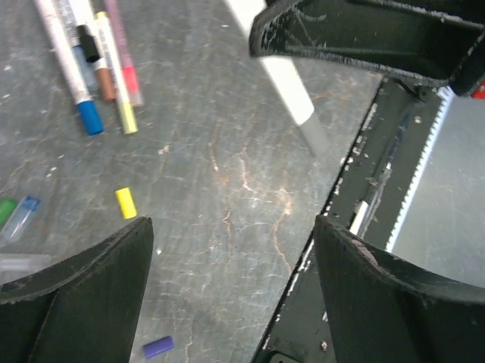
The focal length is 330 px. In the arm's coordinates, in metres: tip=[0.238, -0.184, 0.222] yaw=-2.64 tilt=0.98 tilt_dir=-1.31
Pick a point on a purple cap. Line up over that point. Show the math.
Purple cap: at (161, 345)
Where the gripper would land: (166, 211)
Error right in the picture ≈ -0.005 m
Error up in the picture ≈ -0.141 m
Picture right, in the arm's axes = (cos(yaw), sin(yaw)) = (cos(-2.64), sin(-2.64)) = (-0.877, -0.481)
Picture up, in the arm's axes = (-sin(yaw), cos(yaw)) = (0.481, -0.877)
Move = error right * picture right + error up * picture up = -0.005 * (-0.877, -0.481) + (-0.141) * (0.481, -0.877) = (-0.063, 0.126) m
New position = tip + move = (0.238, -0.184) + (-0.063, 0.126) = (0.175, -0.058) m
Distance to move = sqrt((-0.063)^2 + 0.126^2) = 0.141 m
Already lined up (within 0.02 m)? 0.141 >= 0.02, so no
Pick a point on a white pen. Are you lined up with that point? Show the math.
White pen: at (49, 14)
Where the gripper would land: (166, 211)
Error right in the picture ≈ -0.112 m
Error up in the picture ≈ 0.186 m
Picture right, in the arm's axes = (cos(yaw), sin(yaw)) = (cos(-2.64), sin(-2.64)) = (-0.877, -0.481)
Picture up, in the arm's axes = (-sin(yaw), cos(yaw)) = (0.481, -0.877)
Move = error right * picture right + error up * picture up = -0.112 * (-0.877, -0.481) + 0.186 * (0.481, -0.877) = (0.188, -0.109) m
New position = tip + move = (0.238, -0.184) + (0.188, -0.109) = (0.426, -0.293) m
Distance to move = sqrt(0.188^2 + (-0.109)^2) = 0.217 m
Lined up (within 0.02 m)? 0.217 >= 0.02, so no
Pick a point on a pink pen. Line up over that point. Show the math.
Pink pen: at (129, 73)
Where the gripper would land: (166, 211)
Error right in the picture ≈ -0.039 m
Error up in the picture ≈ 0.140 m
Picture right, in the arm's axes = (cos(yaw), sin(yaw)) = (cos(-2.64), sin(-2.64)) = (-0.877, -0.481)
Picture up, in the arm's axes = (-sin(yaw), cos(yaw)) = (0.481, -0.877)
Move = error right * picture right + error up * picture up = -0.039 * (-0.877, -0.481) + 0.140 * (0.481, -0.877) = (0.102, -0.104) m
New position = tip + move = (0.238, -0.184) + (0.102, -0.104) = (0.340, -0.288) m
Distance to move = sqrt(0.102^2 + (-0.104)^2) = 0.146 m
Already lined up (within 0.02 m)? 0.146 >= 0.02, so no
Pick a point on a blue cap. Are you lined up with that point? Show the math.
Blue cap: at (87, 109)
Where the gripper would land: (166, 211)
Error right in the picture ≈ -0.078 m
Error up in the picture ≈ 0.100 m
Picture right, in the arm's axes = (cos(yaw), sin(yaw)) = (cos(-2.64), sin(-2.64)) = (-0.877, -0.481)
Picture up, in the arm's axes = (-sin(yaw), cos(yaw)) = (0.481, -0.877)
Move = error right * picture right + error up * picture up = -0.078 * (-0.877, -0.481) + 0.100 * (0.481, -0.877) = (0.117, -0.050) m
New position = tip + move = (0.238, -0.184) + (0.117, -0.050) = (0.355, -0.234) m
Distance to move = sqrt(0.117^2 + (-0.050)^2) = 0.127 m
Lined up (within 0.02 m)? 0.127 >= 0.02, so no
